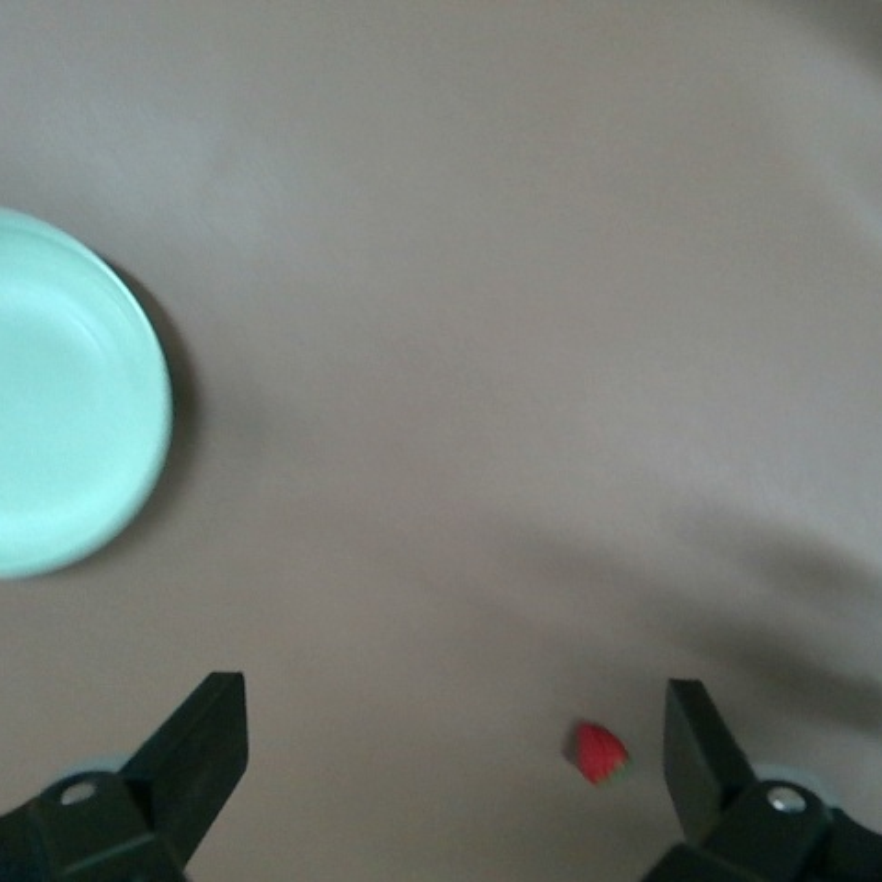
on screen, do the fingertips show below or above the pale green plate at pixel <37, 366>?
below
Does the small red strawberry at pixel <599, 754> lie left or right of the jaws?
right
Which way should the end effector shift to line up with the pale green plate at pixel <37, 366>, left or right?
left
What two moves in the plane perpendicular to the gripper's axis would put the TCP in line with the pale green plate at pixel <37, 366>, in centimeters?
left 25.5, then up 8.8
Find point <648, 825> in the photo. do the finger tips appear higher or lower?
higher
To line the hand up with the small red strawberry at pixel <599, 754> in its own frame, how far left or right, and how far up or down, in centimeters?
right 7.0, then down 14.9
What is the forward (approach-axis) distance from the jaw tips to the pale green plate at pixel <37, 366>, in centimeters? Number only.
24.7
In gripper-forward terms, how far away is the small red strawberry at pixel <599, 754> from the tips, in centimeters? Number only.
26.0
